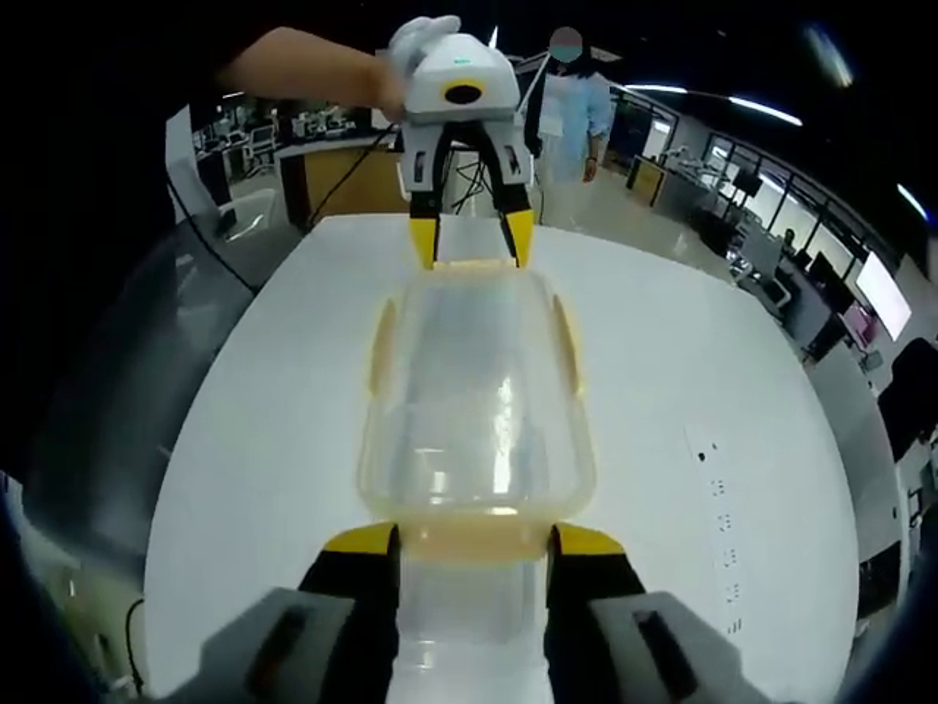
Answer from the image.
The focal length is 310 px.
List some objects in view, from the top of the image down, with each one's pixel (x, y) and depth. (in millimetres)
- wooden desk: [308, 172], 1469 mm
- wooden desk: [645, 179], 3531 mm

